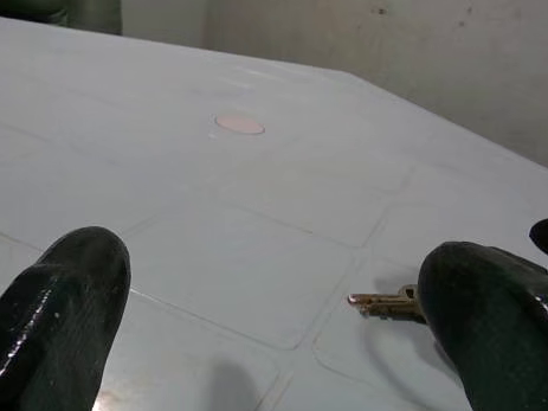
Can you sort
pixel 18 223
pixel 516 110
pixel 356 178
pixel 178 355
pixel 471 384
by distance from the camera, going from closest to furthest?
pixel 471 384 < pixel 178 355 < pixel 18 223 < pixel 356 178 < pixel 516 110

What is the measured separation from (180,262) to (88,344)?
0.564 feet

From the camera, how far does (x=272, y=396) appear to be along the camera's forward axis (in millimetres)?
184

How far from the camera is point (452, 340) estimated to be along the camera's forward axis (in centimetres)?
9.2

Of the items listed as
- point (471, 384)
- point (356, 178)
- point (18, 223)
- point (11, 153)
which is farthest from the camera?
point (356, 178)

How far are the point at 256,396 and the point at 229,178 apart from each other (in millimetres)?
198

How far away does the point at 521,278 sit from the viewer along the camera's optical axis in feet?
0.257

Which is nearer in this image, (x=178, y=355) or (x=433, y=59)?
(x=178, y=355)

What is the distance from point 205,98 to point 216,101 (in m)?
0.012

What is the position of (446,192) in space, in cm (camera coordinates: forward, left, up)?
(43.6, -15.3, 1.1)

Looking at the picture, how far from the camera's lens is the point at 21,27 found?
0.645 m

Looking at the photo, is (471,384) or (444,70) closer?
(471,384)

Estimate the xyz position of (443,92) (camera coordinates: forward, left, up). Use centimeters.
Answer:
(90.9, -31.1, 20.7)

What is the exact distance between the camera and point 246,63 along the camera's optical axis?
0.793 metres

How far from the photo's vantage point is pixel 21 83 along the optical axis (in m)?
0.443

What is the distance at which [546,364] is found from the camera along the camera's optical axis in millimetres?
68

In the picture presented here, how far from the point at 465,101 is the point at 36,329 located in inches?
36.70

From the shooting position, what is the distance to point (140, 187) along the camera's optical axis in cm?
30.9

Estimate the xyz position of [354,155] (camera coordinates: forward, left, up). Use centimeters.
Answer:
(47.1, -7.7, 4.8)

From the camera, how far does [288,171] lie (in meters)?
0.395

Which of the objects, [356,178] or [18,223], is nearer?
[18,223]

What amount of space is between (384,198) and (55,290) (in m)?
0.343

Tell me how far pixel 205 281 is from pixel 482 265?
0.553 feet
